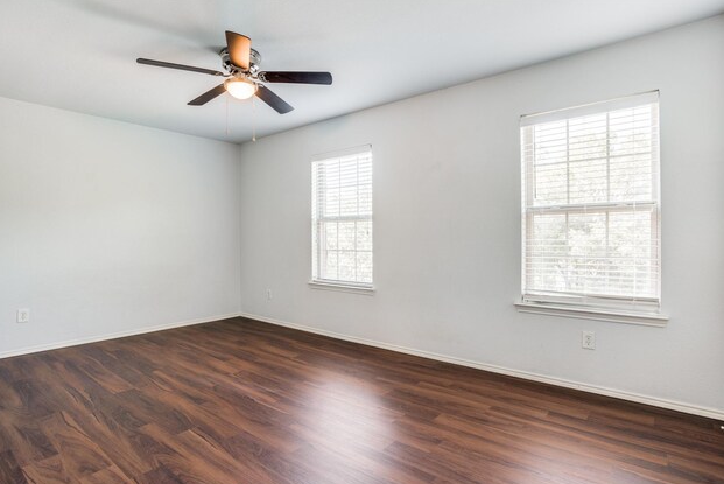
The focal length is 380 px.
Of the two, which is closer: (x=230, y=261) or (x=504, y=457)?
(x=504, y=457)

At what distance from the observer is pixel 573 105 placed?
2.82 metres

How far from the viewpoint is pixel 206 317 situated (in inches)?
205

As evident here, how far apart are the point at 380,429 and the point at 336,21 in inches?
98.4

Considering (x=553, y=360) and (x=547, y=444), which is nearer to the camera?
(x=547, y=444)

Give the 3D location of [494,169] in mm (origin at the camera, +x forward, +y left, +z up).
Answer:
(3180, -1103, 600)

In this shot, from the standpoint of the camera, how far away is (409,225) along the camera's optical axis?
3735 mm

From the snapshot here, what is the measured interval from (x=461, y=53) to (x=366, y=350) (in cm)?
278

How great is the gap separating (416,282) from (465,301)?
1.72ft

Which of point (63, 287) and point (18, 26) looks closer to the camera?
point (18, 26)

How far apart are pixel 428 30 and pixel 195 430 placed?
2872 millimetres

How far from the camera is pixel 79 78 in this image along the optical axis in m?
3.21

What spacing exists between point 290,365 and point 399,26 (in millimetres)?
2800

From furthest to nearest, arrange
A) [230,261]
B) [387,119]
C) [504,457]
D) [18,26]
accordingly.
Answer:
1. [230,261]
2. [387,119]
3. [18,26]
4. [504,457]

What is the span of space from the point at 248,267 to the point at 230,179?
1.29 metres

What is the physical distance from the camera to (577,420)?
2349mm

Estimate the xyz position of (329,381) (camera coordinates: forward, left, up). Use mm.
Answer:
(3026, 258, -1106)

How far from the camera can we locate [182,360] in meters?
3.55

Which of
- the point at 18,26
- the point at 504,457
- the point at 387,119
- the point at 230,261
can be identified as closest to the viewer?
the point at 504,457

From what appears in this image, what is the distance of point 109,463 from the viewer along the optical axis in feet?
6.35

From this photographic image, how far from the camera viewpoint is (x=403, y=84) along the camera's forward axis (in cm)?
337

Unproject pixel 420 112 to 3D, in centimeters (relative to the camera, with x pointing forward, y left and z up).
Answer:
(364, -55, 123)

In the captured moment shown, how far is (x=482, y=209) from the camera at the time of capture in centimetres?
325
